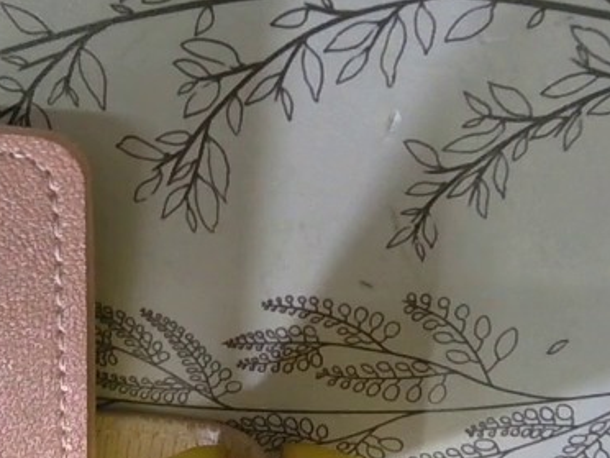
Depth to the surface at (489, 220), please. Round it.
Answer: 8cm
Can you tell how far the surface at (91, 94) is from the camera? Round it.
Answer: 7cm
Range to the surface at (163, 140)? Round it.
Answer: 8cm
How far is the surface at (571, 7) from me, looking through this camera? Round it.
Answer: 7cm
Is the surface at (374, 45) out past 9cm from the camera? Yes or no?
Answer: no
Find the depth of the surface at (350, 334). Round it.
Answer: 9cm
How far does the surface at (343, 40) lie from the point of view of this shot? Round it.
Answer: 7cm
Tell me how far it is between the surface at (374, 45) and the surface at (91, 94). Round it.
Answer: 3cm
